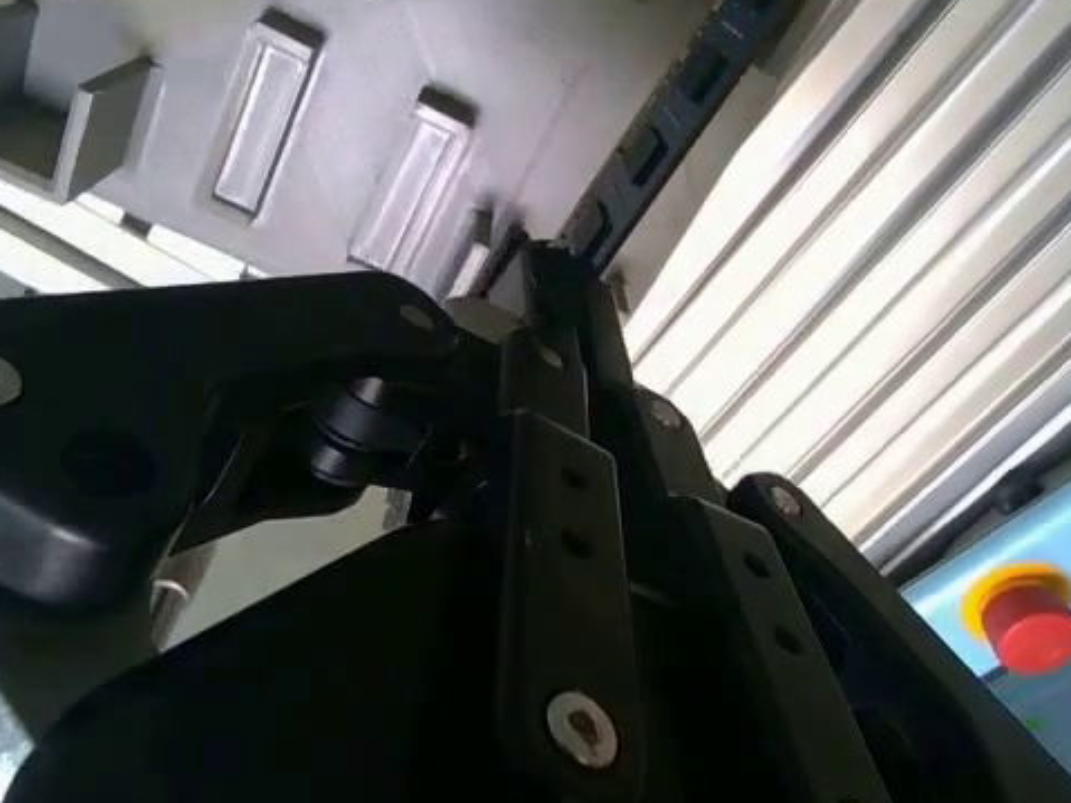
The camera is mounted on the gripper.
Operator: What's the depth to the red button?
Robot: 28.9 centimetres
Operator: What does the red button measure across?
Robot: 2.7 centimetres
